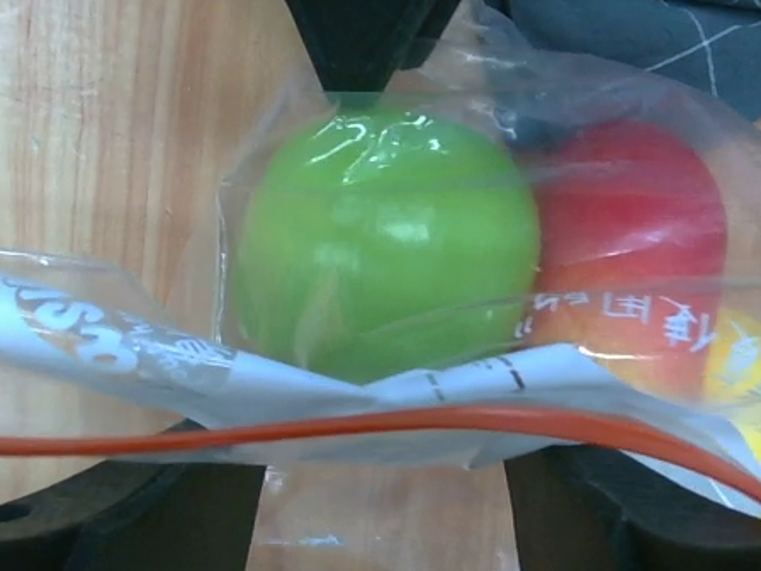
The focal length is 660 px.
Would you say the green fruit is less than 50 millimetres from the gripper's fingertips?
yes
